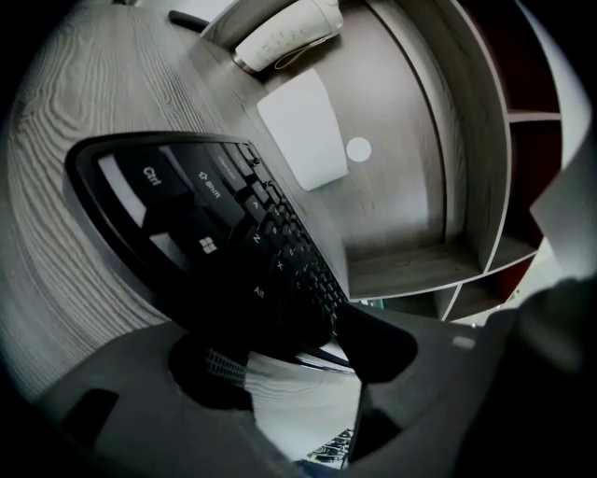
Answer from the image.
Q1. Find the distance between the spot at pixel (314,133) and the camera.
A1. Roughly 17.3 cm.

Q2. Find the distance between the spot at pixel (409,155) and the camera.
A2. Roughly 21.5 cm.

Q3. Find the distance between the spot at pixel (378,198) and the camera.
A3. Roughly 29.0 cm.

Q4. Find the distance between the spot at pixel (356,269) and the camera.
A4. Roughly 38.6 cm.

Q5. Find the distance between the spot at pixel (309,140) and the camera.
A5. Roughly 18.1 cm.

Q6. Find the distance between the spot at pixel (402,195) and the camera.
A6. Roughly 26.6 cm.

